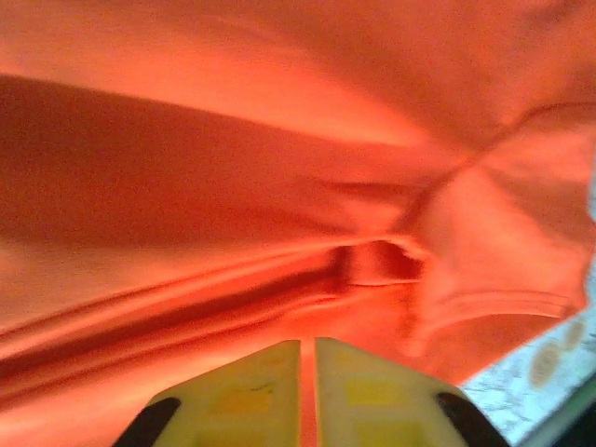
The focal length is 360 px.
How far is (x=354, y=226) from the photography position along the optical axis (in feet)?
0.46

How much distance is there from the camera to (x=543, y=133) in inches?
6.74

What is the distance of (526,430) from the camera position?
0.911ft

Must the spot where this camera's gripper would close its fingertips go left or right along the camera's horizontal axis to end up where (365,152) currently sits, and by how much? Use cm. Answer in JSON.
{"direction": "right", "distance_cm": 2.3}

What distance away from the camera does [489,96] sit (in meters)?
0.16

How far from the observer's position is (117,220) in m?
0.12

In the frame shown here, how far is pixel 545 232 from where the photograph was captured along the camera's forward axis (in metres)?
0.18

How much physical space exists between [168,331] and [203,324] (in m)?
0.01

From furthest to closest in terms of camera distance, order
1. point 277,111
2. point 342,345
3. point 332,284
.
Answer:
1. point 332,284
2. point 277,111
3. point 342,345

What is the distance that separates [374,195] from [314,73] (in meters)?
0.05

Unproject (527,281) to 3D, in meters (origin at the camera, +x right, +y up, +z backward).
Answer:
(0.116, -0.029, -0.184)

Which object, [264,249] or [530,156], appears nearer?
[264,249]

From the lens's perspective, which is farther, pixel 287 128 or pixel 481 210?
pixel 481 210

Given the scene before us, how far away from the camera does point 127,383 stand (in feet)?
0.41

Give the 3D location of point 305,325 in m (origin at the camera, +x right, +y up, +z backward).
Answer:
(0.002, -0.043, -0.153)

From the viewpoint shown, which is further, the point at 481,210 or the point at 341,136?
the point at 481,210

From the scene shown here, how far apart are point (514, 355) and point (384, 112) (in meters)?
0.21

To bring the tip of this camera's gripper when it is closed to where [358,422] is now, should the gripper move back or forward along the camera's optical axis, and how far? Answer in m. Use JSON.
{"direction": "back", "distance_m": 0.035}

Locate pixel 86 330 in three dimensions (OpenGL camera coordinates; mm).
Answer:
(-70, -35, -118)

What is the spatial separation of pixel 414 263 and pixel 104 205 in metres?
0.12

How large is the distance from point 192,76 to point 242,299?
8.2cm

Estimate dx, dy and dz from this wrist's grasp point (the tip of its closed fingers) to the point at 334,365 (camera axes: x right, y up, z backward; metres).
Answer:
(0.005, 0.005, 0.018)

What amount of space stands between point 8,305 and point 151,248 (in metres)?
0.04

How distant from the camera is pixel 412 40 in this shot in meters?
0.15

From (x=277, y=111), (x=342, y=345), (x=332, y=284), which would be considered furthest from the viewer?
(x=332, y=284)

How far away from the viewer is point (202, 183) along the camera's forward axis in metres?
0.12

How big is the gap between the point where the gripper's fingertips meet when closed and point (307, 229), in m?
0.06
